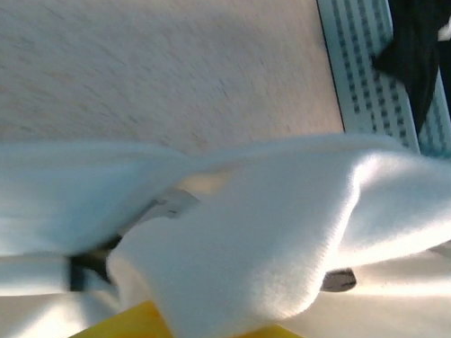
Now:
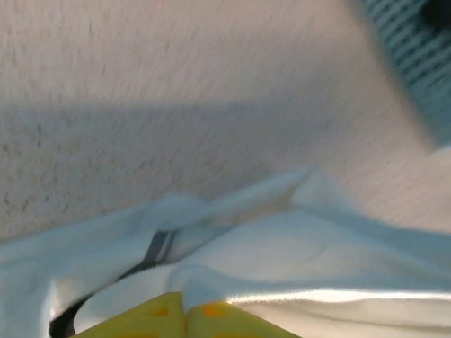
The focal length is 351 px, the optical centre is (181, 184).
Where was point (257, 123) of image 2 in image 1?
[238, 109]
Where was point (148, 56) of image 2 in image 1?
[154, 5]
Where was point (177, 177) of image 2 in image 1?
[164, 141]
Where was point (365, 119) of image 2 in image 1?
[314, 132]
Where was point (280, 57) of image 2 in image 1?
[263, 53]
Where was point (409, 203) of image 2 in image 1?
hidden
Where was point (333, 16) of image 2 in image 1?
[304, 32]
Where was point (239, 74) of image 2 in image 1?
[229, 56]
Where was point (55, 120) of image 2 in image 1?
[49, 40]
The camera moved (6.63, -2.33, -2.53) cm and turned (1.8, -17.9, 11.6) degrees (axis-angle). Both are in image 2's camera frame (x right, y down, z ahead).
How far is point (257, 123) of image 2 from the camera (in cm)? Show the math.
Match in image 1: (238, 109)
Lens distortion: small
With the camera's turn undone = (238, 109) rotated by (-1.8, 17.9, -11.6) degrees = (341, 91)
Shift in x = 341 - 257 = 84 px
Pixels from centre = 341 - 181 = 160 px
Depth = (focal length × move right - pixels from centre × move ahead) / shift = (351 × 6.63 - 160 × (-2.53)) / 84 = (2327.13 - (-404.8)) / 84 = 2731.93 / 84 = 32.5 cm
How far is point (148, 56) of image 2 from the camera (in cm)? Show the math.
Match in image 1: (154, 5)
Lens distortion: small
With the camera's turn undone = (154, 5) rotated by (-1.8, 17.9, -11.6) degrees = (229, 15)
Shift in x = 229 - 148 = 81 px
Pixels from centre = 229 - 181 = 48 px
Depth = (focal length × move right - pixels from centre × move ahead) / shift = (351 × 6.63 - 48 × (-2.53)) / 81 = (2327.13 - (-121.44)) / 81 = 2448.57 / 81 = 30.2 cm
